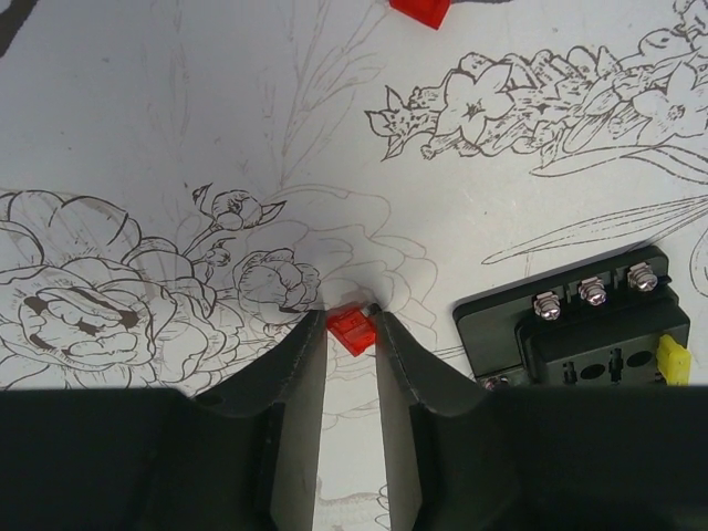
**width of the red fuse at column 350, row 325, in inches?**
About 0.5 in

